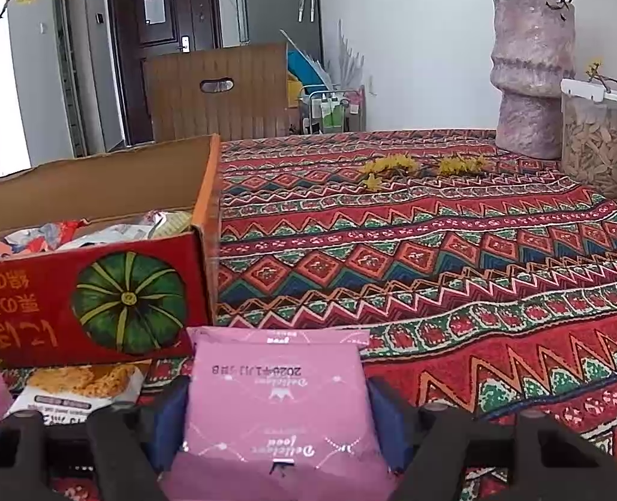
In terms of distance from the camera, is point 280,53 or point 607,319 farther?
point 280,53

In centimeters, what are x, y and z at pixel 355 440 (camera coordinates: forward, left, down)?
(10.9, -1.3, 4.9)

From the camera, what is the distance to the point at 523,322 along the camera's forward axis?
0.233 meters

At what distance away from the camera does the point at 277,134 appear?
1194 millimetres

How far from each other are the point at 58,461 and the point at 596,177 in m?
0.545

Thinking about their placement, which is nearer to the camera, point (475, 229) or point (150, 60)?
point (475, 229)

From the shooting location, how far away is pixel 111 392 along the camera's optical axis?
17.2 centimetres

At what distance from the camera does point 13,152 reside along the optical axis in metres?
2.373

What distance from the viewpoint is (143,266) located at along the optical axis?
0.190m

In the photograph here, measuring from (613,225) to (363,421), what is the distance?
1.235ft

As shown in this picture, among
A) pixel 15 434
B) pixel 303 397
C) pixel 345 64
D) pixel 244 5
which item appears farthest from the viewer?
pixel 244 5

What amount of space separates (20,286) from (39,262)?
19 mm

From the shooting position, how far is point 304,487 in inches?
3.90

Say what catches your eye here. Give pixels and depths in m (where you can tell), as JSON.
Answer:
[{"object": "pink snack packet", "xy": [279, 400], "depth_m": 0.117}, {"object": "red cardboard box", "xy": [27, 316], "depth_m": 0.190}, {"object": "table", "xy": [519, 280], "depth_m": 0.274}, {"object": "clear jar", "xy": [603, 142]}]

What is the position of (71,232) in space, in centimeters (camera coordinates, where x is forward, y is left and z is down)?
(32.7, 19.2, -1.7)

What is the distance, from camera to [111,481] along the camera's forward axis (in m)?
0.059

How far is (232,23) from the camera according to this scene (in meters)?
4.113

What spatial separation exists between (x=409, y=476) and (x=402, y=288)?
21.0cm
